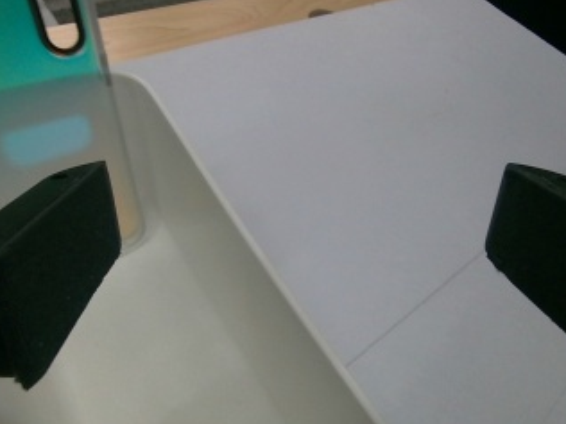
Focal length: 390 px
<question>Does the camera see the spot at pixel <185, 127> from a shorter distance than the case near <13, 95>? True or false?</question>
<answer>False.</answer>
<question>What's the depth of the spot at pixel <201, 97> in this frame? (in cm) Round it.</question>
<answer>32</answer>
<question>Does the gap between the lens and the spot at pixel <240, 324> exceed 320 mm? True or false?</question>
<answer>False.</answer>
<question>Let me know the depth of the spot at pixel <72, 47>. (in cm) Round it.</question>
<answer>17</answer>
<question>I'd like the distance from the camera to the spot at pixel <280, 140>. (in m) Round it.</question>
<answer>0.32</answer>
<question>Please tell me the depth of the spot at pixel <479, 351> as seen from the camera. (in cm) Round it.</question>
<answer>25</answer>
